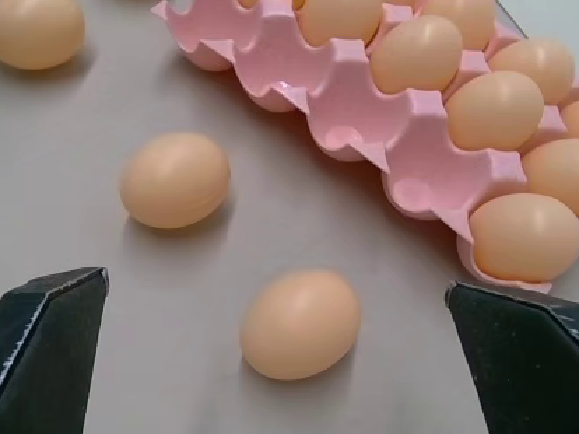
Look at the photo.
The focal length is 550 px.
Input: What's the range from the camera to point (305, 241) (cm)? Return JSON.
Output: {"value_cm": 25.0}
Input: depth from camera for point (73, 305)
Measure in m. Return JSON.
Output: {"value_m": 0.077}
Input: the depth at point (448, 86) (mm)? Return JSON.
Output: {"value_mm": 285}
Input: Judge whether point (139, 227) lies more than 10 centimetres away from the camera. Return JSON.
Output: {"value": true}
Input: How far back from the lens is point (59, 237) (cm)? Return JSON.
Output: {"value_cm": 22.8}
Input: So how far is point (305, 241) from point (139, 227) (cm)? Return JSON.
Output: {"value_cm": 7.4}
